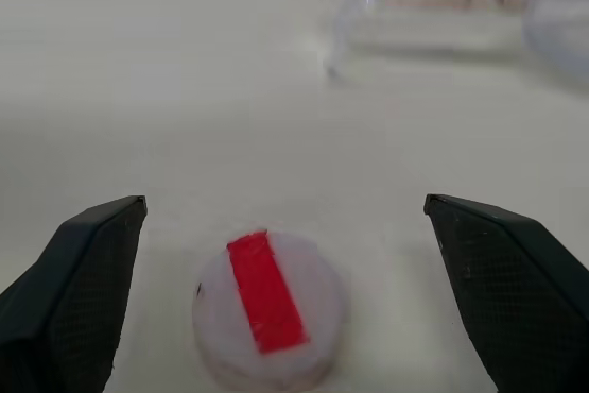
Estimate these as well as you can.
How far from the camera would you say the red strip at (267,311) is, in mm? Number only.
88
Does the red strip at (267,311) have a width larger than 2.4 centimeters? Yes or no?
no
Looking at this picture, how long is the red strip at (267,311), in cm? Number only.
2.6
